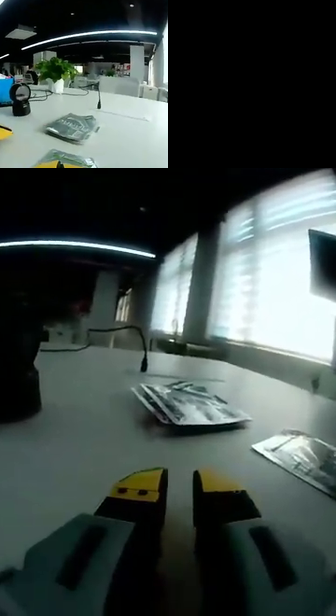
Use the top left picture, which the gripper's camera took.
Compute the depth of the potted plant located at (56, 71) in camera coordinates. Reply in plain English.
Close to 0.95 meters.
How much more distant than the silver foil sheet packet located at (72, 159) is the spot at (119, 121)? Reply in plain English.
Approximately 0.22 meters.
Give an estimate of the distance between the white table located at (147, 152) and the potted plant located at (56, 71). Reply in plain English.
Straight line: 0.86 meters.
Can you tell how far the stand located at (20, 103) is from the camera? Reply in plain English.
The depth is 0.42 meters.
